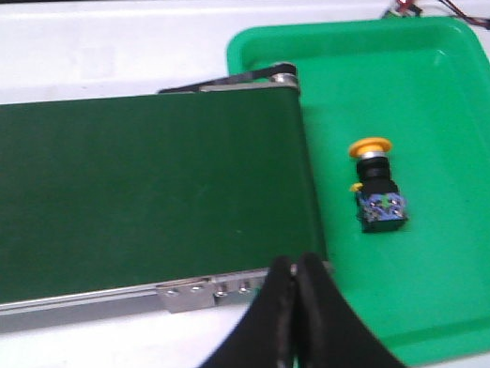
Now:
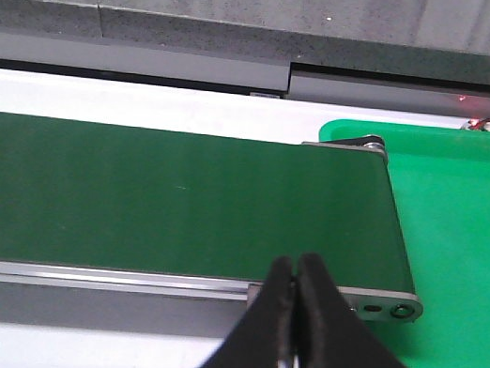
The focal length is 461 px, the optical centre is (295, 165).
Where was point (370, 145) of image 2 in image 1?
[280, 76]
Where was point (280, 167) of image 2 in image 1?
[178, 127]
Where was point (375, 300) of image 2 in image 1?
hidden
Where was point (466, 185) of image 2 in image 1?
[390, 85]
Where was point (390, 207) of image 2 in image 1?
[301, 157]
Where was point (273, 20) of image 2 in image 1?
out of view
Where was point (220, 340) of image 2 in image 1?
[148, 313]
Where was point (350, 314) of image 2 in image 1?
on the gripper
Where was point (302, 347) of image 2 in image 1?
on the gripper
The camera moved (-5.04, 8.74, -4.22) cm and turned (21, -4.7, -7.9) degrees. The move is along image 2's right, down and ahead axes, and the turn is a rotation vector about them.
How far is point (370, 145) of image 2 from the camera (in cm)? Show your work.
In image 1: (280, 76)
Lens distortion: small
Without the rotation = (280, 76) rotated by (-21, 4.7, 7.9) degrees = (319, 248)
Shift in y = 248 - 145 = 103 px
Pixels from centre = 248 - 165 = 83 px
Depth = (focal length * move down - pixels from centre * move ahead) / shift = (461 * 8.74 - 83 * (-4.22)) / 103 = (4029.14 - (-350.26)) / 103 = 4379.4 / 103 = 42.5 cm
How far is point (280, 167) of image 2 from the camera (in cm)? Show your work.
In image 1: (178, 127)
Lens distortion: small
Without the rotation = (178, 127) rotated by (-21, 4.7, 7.9) degrees = (209, 285)
Shift in y = 285 - 167 = 118 px
Pixels from centre = 285 - 165 = 120 px
Depth = (focal length * move down - pixels from centre * move ahead) / shift = (461 * 8.74 - 120 * (-4.22)) / 118 = (4029.14 - (-506.4)) / 118 = 4535.54 / 118 = 38.4 cm
